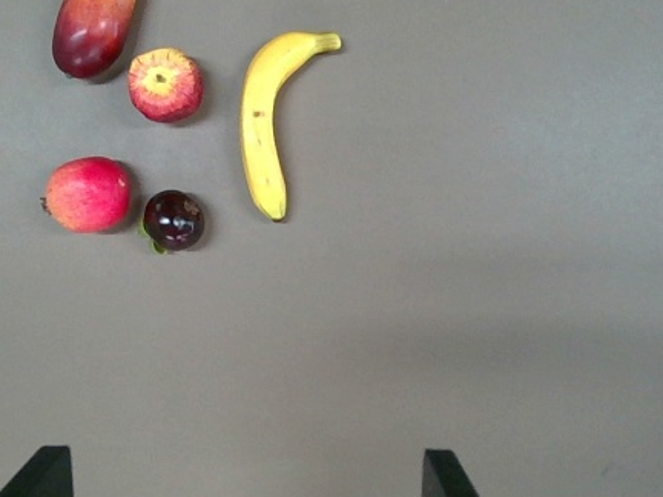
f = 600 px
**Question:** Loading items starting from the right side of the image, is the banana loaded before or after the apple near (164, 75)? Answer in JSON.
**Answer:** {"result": "before"}

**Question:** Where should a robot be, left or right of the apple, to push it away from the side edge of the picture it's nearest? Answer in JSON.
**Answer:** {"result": "left"}

